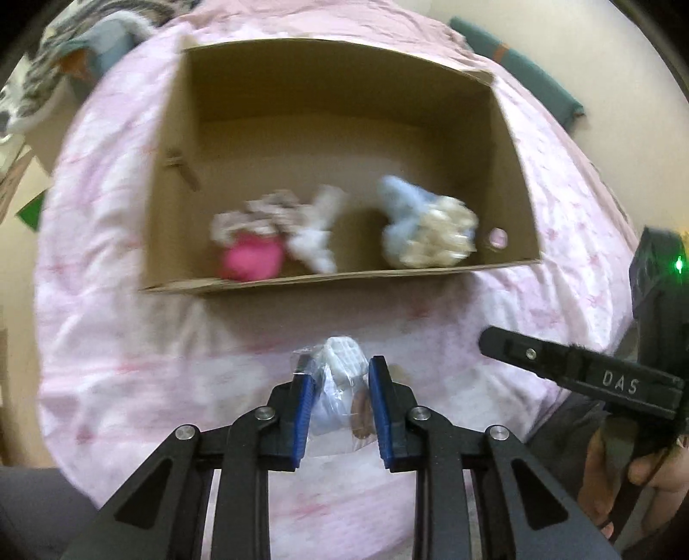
> Find a pink plush and give the pixel. Write "None" for anything that's not in the picture.
252,259
> Compare the depth of the surface at 273,234 and the surface at 528,471; which is closer to the camera?
the surface at 528,471
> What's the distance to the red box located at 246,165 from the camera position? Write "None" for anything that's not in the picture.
None
> Find a light blue plush. Give the pixel, then the depth in cm. Write "None" for anything that's not in the picture.
401,203, 19.2 centimetres
> At which pixel can you see a cardboard box, and how far away, in cm? Write "None" for anything that's not in the picture.
181,172, 16.0 centimetres
